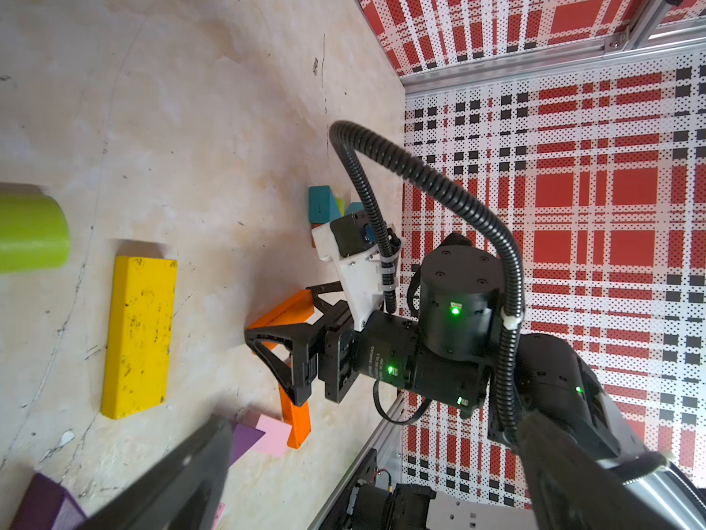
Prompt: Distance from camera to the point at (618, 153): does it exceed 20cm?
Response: yes

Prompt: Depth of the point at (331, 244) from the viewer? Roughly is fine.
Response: 25cm

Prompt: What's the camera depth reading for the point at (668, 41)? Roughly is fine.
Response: 50cm

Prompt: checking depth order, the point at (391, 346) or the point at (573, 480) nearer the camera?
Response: the point at (573, 480)

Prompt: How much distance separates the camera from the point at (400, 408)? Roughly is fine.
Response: 74cm

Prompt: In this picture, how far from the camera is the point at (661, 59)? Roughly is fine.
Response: 52cm

